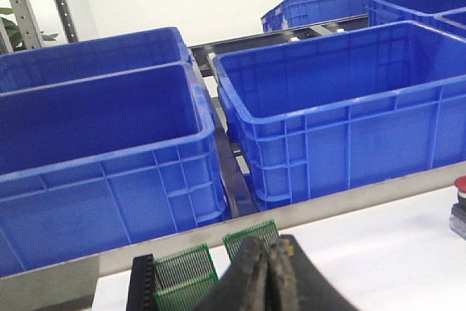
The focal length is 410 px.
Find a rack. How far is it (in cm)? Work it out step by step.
Position in the image: (143, 304)
Opposite edges: (126, 305), (157, 309)
Apparent size = sqrt((157 - 126)**2 + (309 - 305)**2) = 31 px
True size ~ 2.8 cm
Depth = focal length * true size / apparent size = 410 * 2.8 / 31 = 37.0 cm
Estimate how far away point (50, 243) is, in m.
0.540
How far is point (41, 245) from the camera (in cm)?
53.8
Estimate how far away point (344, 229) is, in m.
0.589
